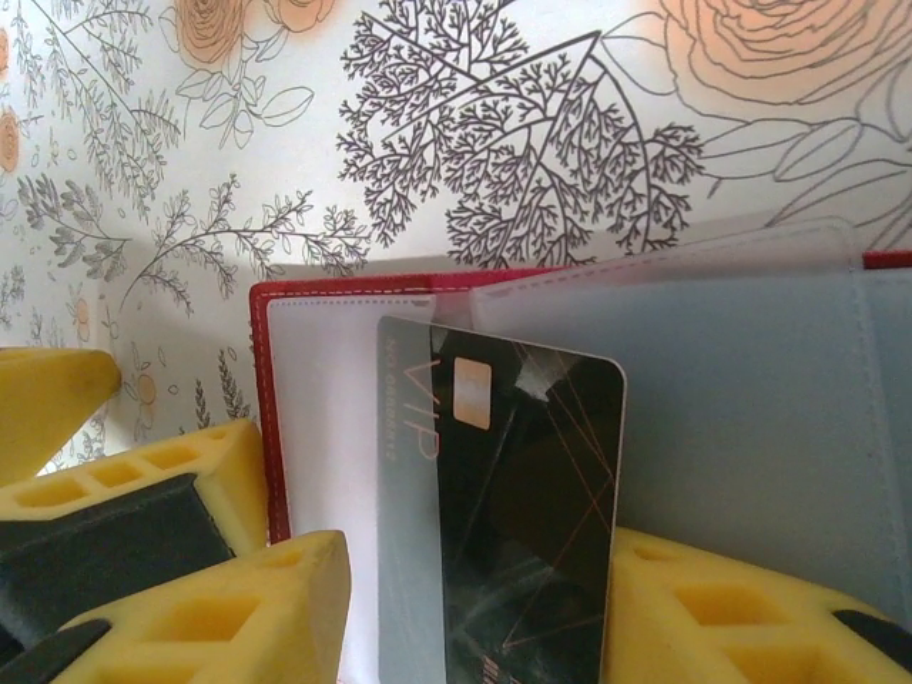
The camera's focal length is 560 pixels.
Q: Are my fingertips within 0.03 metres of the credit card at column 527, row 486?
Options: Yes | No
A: Yes
